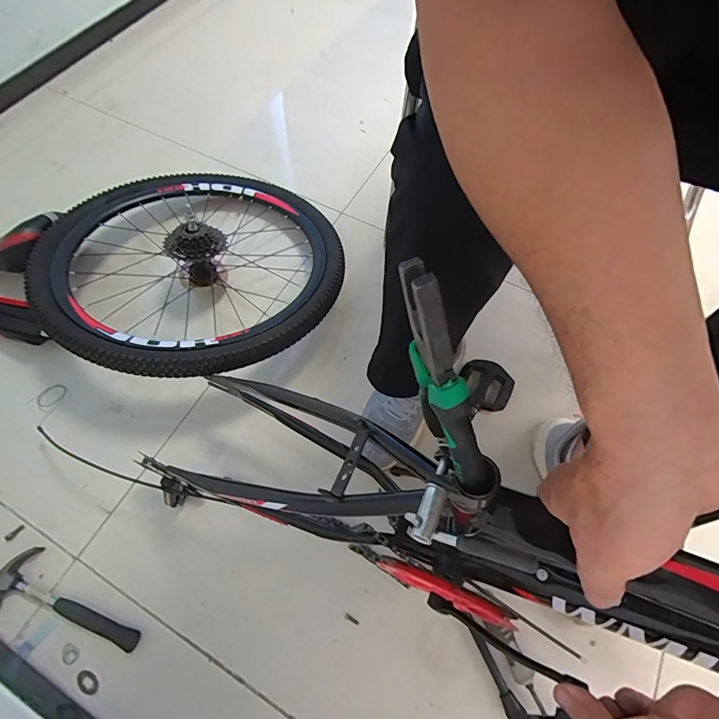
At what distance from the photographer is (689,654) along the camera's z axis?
337 mm

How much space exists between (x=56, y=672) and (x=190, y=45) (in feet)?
4.34

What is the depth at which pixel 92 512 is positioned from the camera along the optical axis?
61.8 cm

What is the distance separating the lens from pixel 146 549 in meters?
0.59

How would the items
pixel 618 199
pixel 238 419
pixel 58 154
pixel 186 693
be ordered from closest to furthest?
pixel 618 199 < pixel 186 693 < pixel 238 419 < pixel 58 154

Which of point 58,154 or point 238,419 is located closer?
point 238,419

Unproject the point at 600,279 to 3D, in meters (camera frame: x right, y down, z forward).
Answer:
(0.111, -0.037, 0.184)

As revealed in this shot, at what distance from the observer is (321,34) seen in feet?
4.92

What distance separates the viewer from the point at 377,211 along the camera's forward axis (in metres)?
0.90

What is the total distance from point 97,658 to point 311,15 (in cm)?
188.0

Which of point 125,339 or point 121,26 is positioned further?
point 121,26

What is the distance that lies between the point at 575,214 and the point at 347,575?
574 mm

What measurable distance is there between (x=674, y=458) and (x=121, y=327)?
2.326 ft

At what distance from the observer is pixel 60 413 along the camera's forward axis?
0.66 meters

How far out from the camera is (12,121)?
0.89 meters

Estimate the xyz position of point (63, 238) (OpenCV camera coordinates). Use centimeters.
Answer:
(-49.0, -20.0, 66.5)

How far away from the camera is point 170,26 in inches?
38.80

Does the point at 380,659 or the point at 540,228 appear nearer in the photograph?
the point at 540,228

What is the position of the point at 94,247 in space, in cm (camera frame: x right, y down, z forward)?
(-47.8, -20.3, 72.4)

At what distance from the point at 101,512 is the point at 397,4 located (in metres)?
2.19

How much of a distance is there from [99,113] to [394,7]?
4.781ft

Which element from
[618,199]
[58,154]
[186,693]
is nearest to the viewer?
[618,199]

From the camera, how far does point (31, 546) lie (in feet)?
1.92
